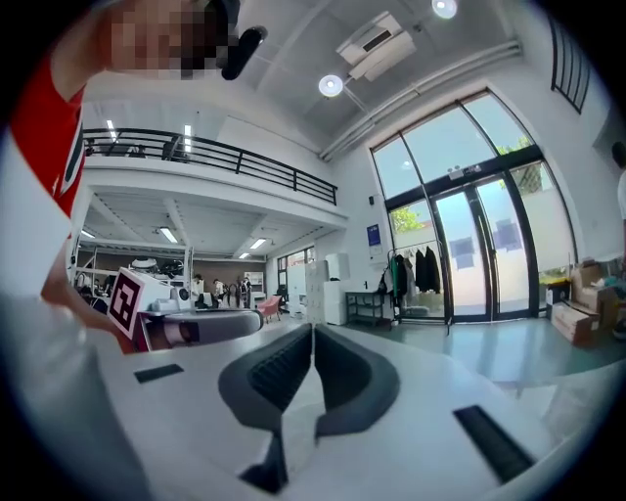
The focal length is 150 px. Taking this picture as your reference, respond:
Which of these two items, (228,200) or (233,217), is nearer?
(228,200)

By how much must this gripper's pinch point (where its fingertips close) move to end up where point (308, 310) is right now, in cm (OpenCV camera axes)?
(-19.6, 167.1, 400.4)

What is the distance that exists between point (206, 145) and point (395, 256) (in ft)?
14.12

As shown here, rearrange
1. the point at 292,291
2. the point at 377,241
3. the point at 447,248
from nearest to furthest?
the point at 447,248 < the point at 377,241 < the point at 292,291

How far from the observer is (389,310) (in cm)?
258.1

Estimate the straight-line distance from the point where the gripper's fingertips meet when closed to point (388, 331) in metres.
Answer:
2.86

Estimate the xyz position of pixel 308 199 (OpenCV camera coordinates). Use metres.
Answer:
(-0.149, -1.121, 3.053)

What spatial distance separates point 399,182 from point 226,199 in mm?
3512

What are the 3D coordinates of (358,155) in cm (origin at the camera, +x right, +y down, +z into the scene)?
(114.5, -257.4, 345.0)

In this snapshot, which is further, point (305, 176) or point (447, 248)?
point (305, 176)

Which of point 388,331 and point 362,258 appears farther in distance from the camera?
point 362,258

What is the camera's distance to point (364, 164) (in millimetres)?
3295

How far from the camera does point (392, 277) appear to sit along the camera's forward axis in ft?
8.00

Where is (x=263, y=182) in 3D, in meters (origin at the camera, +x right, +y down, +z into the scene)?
(-0.963, -1.278, 2.504)

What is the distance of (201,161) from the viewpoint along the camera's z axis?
210.3cm

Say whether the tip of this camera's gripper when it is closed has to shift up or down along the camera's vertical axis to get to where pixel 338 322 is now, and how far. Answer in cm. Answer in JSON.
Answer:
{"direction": "down", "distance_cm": 152.4}

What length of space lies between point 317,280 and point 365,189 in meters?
2.60

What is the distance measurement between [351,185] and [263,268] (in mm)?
5581

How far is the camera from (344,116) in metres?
3.51

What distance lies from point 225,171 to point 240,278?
211.96 inches

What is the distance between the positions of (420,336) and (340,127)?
5720 mm

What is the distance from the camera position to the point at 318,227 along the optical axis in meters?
4.26

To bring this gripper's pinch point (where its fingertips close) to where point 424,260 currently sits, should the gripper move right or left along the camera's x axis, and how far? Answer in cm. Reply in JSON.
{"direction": "right", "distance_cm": 183.2}

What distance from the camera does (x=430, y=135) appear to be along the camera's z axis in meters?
2.25

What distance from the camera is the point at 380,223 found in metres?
2.94

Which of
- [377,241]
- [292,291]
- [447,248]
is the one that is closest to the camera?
[447,248]

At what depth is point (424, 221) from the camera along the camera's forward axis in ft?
8.19
